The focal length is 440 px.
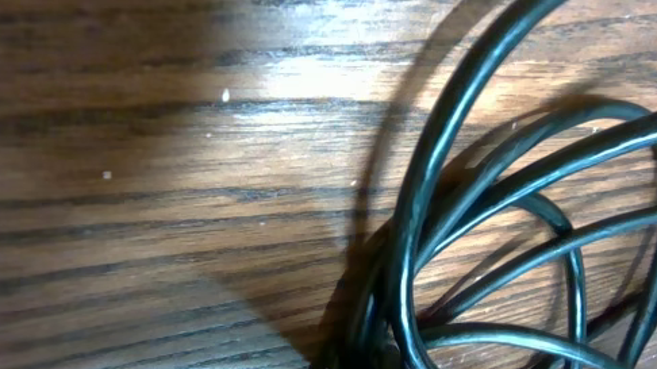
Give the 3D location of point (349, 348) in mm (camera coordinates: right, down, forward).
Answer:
(4, 34, 89)

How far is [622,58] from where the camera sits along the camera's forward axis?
0.088 metres

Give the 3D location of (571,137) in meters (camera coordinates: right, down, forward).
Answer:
(0.052, -0.010, 0.091)

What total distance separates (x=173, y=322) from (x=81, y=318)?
0.045 feet

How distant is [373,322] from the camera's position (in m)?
0.087

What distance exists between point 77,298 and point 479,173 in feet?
0.235

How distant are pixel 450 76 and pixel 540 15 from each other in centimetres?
1.9

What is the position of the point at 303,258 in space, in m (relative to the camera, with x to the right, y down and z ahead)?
(-0.004, 0.014, 0.081)

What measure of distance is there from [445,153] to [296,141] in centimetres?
2.7

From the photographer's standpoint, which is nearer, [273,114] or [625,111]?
[273,114]

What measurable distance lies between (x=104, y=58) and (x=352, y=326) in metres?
0.063

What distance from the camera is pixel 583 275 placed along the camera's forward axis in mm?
111

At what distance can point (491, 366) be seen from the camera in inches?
4.72

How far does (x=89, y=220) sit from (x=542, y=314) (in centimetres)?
11.4

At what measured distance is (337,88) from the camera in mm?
69

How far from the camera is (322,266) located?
8.3 cm

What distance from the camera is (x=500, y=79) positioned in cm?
7.9

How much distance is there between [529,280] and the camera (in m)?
0.109

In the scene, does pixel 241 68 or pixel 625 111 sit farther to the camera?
pixel 625 111

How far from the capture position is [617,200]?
0.108m

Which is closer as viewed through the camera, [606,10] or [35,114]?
[35,114]
